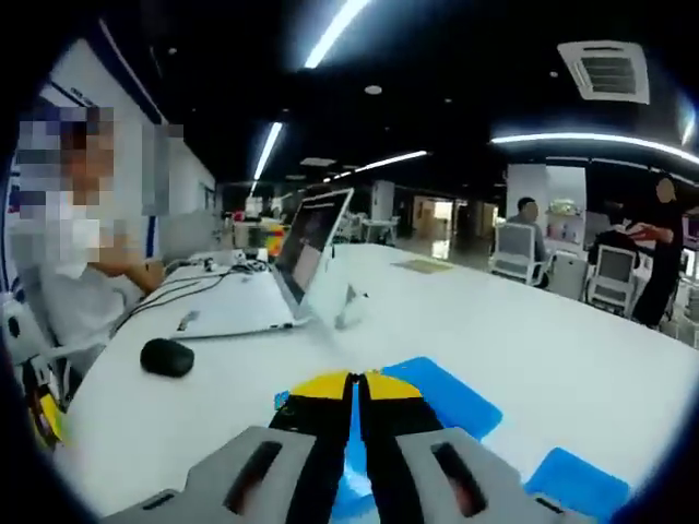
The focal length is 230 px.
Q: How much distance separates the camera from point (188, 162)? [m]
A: 3.250 meters
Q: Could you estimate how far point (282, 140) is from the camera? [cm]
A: 401.2 centimeters
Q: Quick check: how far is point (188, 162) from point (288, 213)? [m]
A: 2.684 meters
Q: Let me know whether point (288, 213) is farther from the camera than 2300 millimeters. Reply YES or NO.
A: YES
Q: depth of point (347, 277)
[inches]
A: 29.3 inches
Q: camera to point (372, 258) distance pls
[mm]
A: 1090 millimeters
